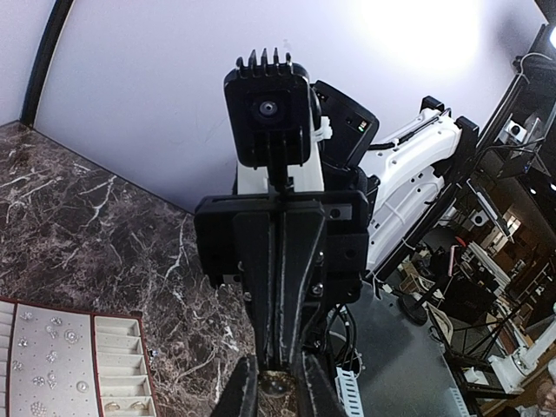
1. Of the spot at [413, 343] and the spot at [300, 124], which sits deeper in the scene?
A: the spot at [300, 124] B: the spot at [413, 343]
B
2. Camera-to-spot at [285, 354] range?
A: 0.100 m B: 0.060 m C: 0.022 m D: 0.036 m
A
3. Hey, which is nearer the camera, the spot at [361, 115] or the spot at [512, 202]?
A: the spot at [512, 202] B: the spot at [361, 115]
B
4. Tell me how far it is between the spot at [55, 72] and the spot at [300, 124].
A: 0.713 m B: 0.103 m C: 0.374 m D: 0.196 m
A
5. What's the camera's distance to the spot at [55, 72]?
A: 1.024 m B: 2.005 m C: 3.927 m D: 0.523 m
D
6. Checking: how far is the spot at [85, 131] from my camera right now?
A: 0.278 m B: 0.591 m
B
